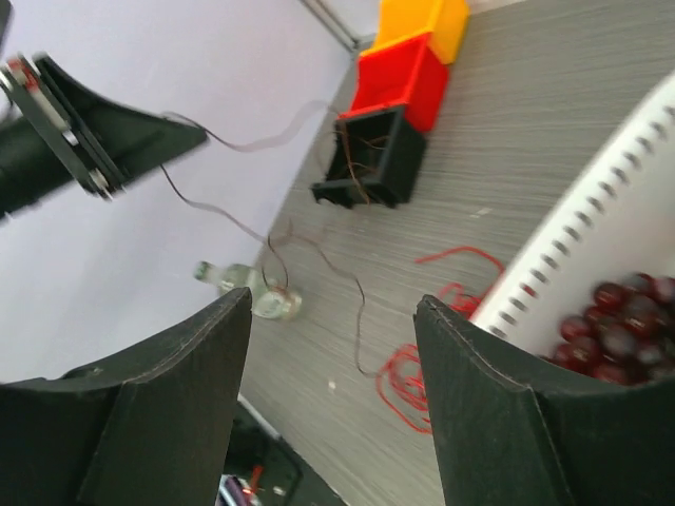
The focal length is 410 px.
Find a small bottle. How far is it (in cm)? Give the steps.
Pixel: (275, 303)
Endpoints: (199, 262), (296, 313)
Size in pixels = sqrt((296 - 199)^2 + (313 - 262)^2) = 110 px
True size: about 16.8 cm
Depth = focal length * true size / size in pixels = 410 * 16.8 / 110 = 62.6 cm
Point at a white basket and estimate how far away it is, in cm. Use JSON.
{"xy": [608, 231], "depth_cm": 28.4}
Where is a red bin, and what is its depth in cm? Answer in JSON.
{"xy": [397, 65], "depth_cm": 64.8}
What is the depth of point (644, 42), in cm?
43.6
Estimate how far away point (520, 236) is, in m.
0.448
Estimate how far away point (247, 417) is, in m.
0.635
